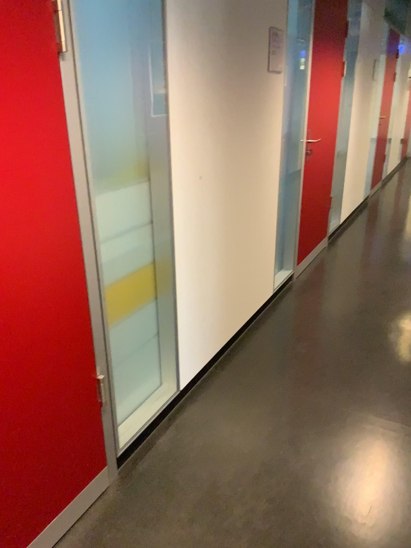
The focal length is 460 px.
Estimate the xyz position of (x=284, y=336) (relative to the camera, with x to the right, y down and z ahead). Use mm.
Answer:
(492, 418, 2797)

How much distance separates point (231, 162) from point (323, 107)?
5.68 feet

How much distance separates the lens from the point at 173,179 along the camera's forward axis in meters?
1.81

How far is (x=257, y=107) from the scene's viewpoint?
238 centimetres

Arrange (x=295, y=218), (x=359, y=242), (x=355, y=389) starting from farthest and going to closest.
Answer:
1. (x=359, y=242)
2. (x=295, y=218)
3. (x=355, y=389)

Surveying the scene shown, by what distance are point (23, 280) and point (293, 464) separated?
127 centimetres

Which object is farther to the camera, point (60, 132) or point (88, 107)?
point (88, 107)

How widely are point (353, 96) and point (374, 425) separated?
3500 mm

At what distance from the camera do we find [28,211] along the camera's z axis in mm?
1199

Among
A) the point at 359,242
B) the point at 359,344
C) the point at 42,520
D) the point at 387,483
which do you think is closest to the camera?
the point at 42,520

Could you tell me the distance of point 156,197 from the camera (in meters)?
1.85

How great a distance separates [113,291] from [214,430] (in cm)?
79

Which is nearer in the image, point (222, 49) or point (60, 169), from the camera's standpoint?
point (60, 169)

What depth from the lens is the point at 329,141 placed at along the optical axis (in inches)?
153

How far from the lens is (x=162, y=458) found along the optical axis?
1.86 m

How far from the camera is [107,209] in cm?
164

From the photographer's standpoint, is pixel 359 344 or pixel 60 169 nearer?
pixel 60 169

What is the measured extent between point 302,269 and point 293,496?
2295mm

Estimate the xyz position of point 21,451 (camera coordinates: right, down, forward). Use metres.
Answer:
(-0.53, 0.53, 1.32)

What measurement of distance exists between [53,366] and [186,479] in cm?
75

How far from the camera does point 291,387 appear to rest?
2293 millimetres

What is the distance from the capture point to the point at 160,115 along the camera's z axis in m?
1.73

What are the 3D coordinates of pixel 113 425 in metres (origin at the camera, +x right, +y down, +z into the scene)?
(-0.34, 0.59, 1.70)
